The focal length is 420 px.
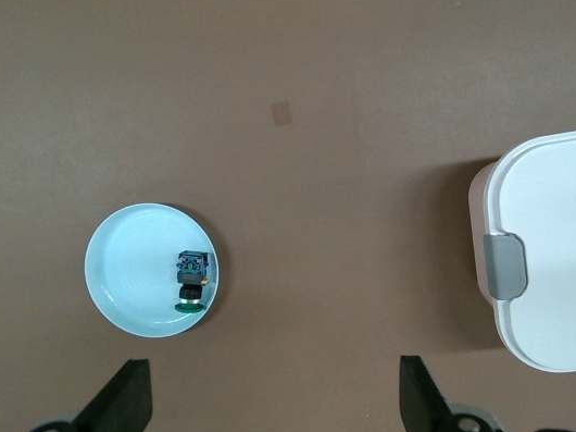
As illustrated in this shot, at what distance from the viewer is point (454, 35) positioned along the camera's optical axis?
52.2 cm

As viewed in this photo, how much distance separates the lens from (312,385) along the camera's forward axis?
23.29 inches

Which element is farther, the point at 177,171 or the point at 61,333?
the point at 61,333

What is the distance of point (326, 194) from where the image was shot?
56.0 centimetres

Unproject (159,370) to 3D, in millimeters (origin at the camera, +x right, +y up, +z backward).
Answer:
(-183, -220, -611)

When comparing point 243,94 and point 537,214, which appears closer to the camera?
point 537,214

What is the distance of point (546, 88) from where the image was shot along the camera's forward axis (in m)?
0.518

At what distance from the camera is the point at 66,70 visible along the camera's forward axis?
57.7cm

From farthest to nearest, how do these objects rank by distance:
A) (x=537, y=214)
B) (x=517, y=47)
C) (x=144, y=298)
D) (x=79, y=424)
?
(x=144, y=298) > (x=517, y=47) > (x=537, y=214) > (x=79, y=424)

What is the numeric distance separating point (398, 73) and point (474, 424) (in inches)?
19.76

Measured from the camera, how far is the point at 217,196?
1.886 ft

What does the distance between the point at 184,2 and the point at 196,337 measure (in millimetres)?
455

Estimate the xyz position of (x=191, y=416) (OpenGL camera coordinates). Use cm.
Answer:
(-13.8, -28.7, -61.4)

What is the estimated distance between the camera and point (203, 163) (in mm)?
572

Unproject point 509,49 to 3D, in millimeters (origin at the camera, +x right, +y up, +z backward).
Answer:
(282, 212, -518)

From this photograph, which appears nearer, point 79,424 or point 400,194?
point 79,424

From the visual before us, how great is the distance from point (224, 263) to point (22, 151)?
0.323 metres

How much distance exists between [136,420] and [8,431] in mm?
671

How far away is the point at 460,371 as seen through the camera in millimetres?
569

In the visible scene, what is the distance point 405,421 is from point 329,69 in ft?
1.569

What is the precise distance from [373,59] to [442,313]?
35.0cm

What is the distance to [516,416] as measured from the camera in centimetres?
56.7

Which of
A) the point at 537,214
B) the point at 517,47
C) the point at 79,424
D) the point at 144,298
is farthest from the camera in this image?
the point at 144,298
